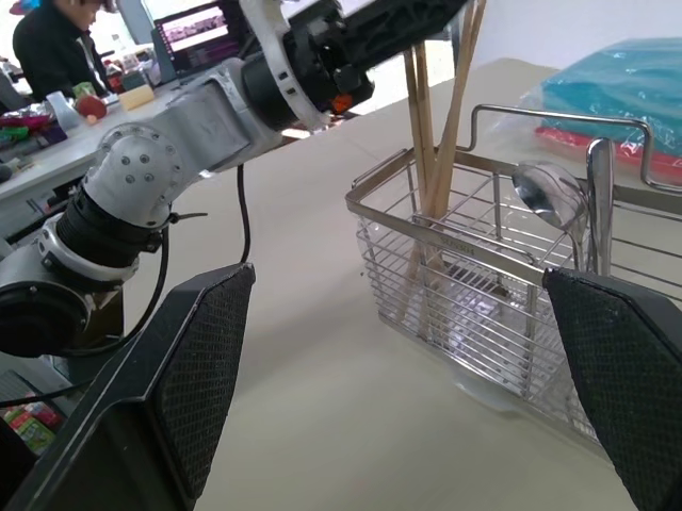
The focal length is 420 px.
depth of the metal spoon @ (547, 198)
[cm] 20.9 centimeters
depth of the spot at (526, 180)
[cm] 21.1 centimeters
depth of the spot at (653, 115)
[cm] 44.8 centimeters
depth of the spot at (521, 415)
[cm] 28.3 centimeters
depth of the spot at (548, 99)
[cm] 54.6 centimeters
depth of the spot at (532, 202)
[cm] 21.2 centimeters
